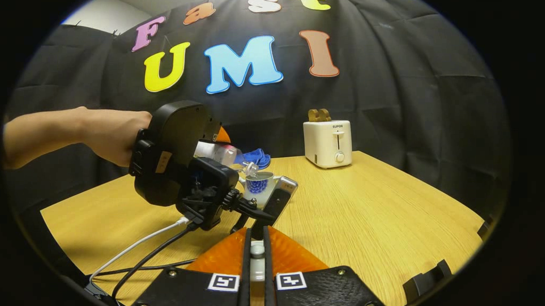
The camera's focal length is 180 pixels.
Judging from the image, how far is the teapot lid @ <256, 257> from the blue cloth @ <256, 157>?
A. 58.3 cm B. 127.0 cm
Answer: A
does the blue cloth @ <256, 157> sit further than 30 cm away from the lens
A. Yes B. No
Answer: A
How far is the teapot lid @ <256, 257> from where the picture was taken?
A. 34.2 cm B. 9.2 cm C. 17.8 cm
Answer: B
I'd like the distance from the camera to the point at <361, 56>.
A. 43.3 cm B. 65.7 cm
Answer: B
